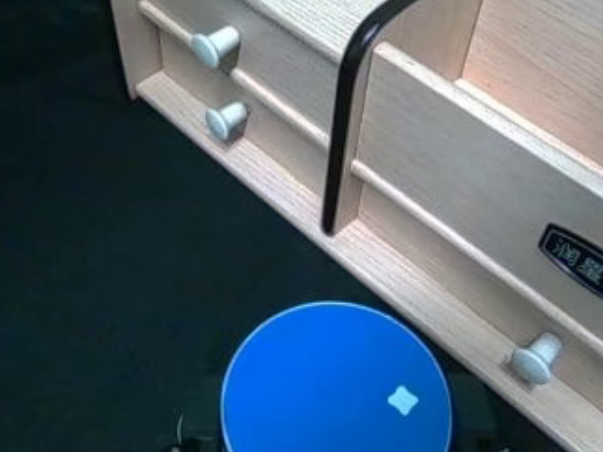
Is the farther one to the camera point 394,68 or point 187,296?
point 187,296

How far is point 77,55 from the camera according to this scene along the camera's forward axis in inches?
12.58

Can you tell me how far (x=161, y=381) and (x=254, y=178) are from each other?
3.30 inches

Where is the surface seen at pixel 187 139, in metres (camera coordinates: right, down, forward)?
(-0.045, -0.035, 0.292)

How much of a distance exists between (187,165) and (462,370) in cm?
12.6

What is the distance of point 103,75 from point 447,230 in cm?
17.2

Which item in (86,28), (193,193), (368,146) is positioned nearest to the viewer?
(368,146)

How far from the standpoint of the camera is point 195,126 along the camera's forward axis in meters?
0.290

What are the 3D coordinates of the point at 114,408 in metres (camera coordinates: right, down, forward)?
(-0.056, 0.055, 0.227)

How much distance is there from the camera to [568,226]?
0.597 ft

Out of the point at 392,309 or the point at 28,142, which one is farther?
the point at 28,142

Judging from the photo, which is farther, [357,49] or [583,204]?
[357,49]

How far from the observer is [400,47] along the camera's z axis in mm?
209

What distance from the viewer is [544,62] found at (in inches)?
8.92

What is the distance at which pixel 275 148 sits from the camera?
0.892 ft

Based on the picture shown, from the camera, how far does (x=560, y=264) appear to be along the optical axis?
0.191 m

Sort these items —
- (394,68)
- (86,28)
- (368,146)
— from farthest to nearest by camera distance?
1. (86,28)
2. (368,146)
3. (394,68)

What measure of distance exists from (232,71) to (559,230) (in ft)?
0.412

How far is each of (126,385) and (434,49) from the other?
142mm

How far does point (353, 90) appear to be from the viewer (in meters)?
0.205

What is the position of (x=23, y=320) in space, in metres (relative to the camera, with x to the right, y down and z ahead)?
(-0.091, 0.030, 0.242)

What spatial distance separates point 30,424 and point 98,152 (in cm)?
10.8

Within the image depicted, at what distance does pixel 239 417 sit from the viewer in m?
0.150
